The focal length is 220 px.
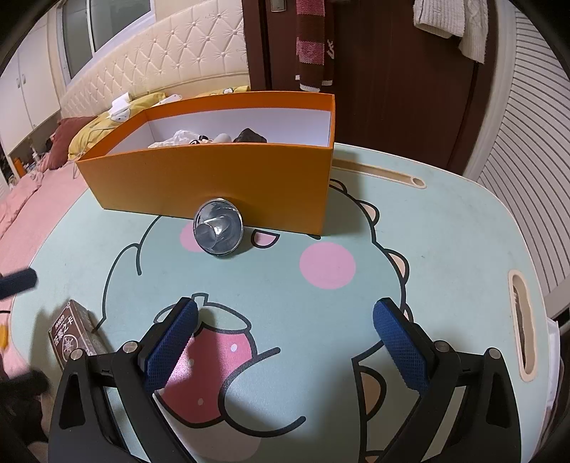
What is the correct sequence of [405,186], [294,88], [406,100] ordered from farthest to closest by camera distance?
[294,88] > [406,100] > [405,186]

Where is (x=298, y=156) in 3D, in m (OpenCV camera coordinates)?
(0.007, -0.042, 0.106)

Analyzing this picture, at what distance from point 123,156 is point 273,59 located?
0.667 meters

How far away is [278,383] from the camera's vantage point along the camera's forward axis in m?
0.091

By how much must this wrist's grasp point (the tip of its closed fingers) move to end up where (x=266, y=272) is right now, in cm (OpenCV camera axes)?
(-1.2, -1.6, 0.3)

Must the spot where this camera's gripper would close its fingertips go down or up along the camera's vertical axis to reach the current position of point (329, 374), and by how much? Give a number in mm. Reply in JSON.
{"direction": "down", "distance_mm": 31}

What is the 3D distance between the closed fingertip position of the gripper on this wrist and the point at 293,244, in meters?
0.037

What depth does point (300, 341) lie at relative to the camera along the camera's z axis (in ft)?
0.345

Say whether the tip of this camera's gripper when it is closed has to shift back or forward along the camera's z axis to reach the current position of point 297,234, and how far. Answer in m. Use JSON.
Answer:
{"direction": "forward", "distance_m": 0.023}

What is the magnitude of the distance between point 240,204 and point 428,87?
694 mm

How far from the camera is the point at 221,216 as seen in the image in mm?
132

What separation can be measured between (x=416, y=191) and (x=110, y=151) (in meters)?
0.328

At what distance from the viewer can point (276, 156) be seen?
108 millimetres

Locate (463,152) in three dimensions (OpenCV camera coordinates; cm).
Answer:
(61.2, -29.6, 51.7)

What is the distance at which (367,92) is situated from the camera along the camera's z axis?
52.8 centimetres

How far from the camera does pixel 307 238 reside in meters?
0.149

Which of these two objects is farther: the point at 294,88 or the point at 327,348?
the point at 294,88

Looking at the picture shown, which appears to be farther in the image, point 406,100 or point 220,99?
point 406,100

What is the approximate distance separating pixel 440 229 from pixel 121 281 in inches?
10.10

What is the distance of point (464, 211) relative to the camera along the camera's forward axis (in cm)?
16.3

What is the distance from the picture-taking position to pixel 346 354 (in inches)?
3.89

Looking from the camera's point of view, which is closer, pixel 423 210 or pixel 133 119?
pixel 423 210

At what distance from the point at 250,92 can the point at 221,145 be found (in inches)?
4.85

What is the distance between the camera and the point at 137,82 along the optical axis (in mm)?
656

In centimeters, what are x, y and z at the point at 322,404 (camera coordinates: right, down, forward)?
(1.8, 8.0, 8.3)

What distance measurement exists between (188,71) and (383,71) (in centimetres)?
69.8

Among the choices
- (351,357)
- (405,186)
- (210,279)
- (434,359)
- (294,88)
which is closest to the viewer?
(434,359)
